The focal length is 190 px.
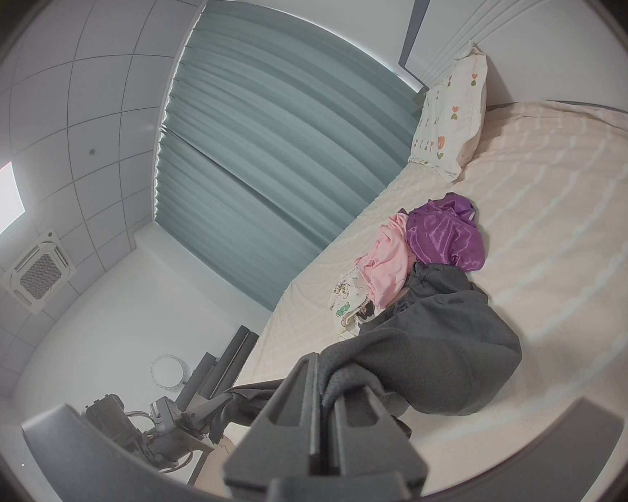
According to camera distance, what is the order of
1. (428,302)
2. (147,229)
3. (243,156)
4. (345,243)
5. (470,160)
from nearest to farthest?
(428,302) < (470,160) < (345,243) < (243,156) < (147,229)

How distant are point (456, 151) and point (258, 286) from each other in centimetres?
282.5

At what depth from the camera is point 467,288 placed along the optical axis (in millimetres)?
235

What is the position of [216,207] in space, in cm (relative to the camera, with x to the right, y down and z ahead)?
(-121.0, -54.9, 215.7)

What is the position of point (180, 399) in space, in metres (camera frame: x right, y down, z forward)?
(-1.669, 1.814, 1.596)

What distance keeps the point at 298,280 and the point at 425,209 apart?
4.502 feet

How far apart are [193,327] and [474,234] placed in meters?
3.34

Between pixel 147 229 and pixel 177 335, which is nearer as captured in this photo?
pixel 177 335

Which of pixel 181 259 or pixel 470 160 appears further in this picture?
pixel 181 259

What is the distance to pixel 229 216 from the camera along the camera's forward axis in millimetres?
2182

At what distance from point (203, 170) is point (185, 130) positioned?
53.5cm

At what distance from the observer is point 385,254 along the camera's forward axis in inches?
17.53

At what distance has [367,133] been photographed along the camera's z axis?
1.32m

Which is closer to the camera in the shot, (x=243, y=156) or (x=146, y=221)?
(x=243, y=156)

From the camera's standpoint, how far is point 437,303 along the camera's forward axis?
0.24 metres

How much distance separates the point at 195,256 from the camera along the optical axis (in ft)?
9.38

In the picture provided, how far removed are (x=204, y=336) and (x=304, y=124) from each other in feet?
10.15

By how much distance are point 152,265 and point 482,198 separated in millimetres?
3851

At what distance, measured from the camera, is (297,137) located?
147.7 centimetres

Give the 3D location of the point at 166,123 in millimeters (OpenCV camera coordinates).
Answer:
(-1807, -1580, 1661)

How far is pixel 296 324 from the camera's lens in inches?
35.83

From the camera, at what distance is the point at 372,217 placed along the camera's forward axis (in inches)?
39.59

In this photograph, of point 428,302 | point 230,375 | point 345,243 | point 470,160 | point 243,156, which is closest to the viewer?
point 428,302
